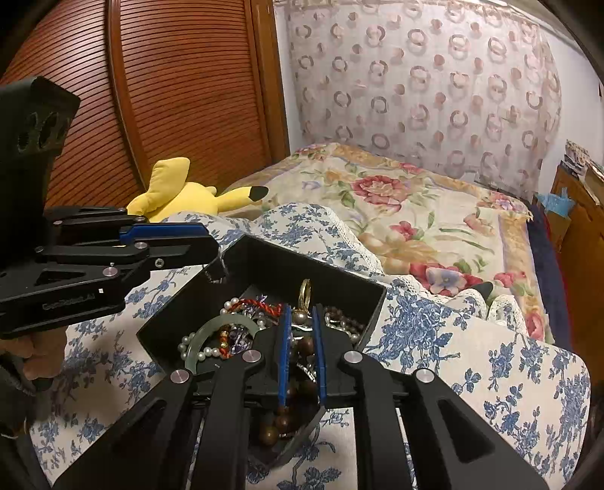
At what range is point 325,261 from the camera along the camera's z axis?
0.580 m

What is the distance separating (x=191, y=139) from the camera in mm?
796

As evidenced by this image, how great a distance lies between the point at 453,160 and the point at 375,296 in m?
1.900

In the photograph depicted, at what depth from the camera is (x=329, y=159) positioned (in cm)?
112.8

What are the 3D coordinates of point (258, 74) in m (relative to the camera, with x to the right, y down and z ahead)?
(-0.216, -0.923, 0.915)

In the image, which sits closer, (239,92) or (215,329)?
(215,329)

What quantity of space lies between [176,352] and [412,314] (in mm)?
204

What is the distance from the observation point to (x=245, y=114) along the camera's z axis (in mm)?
984

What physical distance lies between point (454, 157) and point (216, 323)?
1964 millimetres

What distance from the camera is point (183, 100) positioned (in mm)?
682

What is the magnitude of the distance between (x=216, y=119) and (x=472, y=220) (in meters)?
1.156

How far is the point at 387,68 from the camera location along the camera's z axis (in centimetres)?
125.7

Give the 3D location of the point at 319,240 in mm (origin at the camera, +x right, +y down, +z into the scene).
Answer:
(49, -38, 628)

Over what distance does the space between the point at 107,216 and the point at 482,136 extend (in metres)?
2.019

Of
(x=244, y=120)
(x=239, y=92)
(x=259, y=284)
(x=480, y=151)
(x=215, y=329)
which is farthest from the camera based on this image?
(x=480, y=151)

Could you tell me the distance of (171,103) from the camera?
25.44 inches

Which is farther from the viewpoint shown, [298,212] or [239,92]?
[239,92]

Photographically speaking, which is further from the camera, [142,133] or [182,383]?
[142,133]

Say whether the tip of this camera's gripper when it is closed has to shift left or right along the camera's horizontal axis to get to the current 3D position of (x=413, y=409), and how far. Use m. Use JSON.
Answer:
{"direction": "right", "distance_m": 0.035}

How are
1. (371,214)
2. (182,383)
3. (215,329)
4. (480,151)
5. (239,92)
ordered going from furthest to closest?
(480,151)
(239,92)
(371,214)
(215,329)
(182,383)

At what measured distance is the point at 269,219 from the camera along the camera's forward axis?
671mm

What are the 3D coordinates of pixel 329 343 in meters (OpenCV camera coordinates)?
(0.012, 0.036, 0.088)

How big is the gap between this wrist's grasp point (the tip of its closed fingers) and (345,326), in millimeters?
56

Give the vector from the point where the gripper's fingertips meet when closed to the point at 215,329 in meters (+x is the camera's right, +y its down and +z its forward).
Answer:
(-0.071, 0.025, 0.046)

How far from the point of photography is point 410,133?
152.2 centimetres

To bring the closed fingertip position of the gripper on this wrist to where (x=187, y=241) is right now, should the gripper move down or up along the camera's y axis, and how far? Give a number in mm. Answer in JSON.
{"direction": "up", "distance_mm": 44}

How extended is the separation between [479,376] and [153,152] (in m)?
0.995
